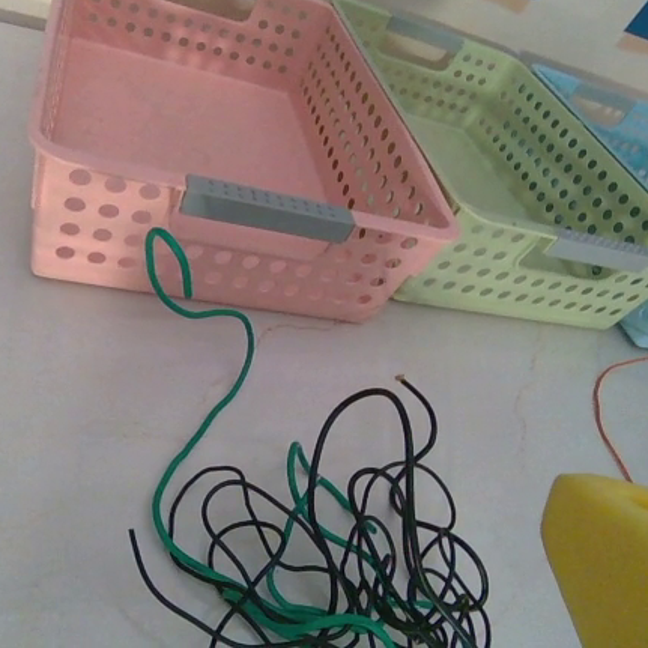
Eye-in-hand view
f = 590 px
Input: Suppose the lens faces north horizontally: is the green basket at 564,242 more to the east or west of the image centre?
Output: east
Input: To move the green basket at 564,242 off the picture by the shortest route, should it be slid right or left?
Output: right
